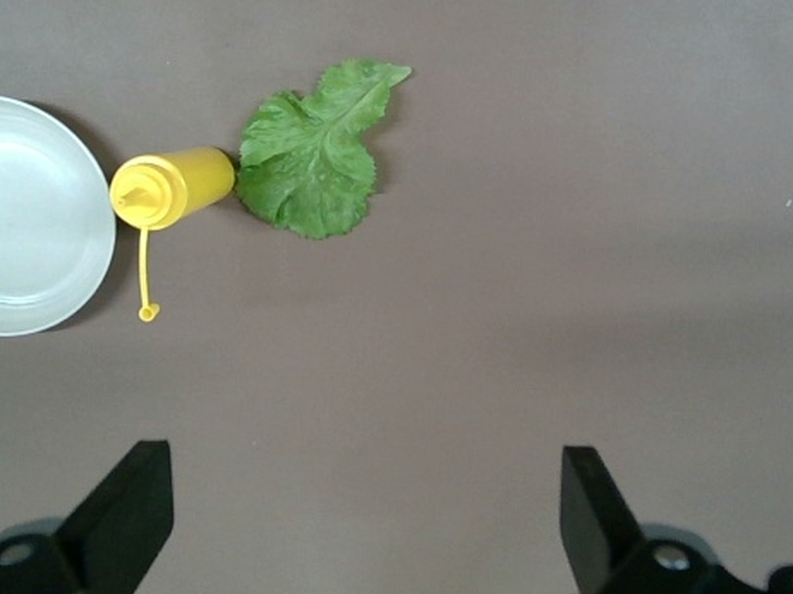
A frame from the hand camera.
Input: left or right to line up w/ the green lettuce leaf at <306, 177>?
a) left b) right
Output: a
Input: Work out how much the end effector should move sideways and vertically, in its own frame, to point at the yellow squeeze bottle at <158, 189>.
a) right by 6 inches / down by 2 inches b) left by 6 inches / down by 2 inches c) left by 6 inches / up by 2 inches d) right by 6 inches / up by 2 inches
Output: c
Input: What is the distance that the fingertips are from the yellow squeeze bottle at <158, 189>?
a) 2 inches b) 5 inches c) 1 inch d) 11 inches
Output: d
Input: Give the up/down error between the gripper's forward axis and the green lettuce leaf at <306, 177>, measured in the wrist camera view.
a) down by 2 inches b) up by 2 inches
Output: b
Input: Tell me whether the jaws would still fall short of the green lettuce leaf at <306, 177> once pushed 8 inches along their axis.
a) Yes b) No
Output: a
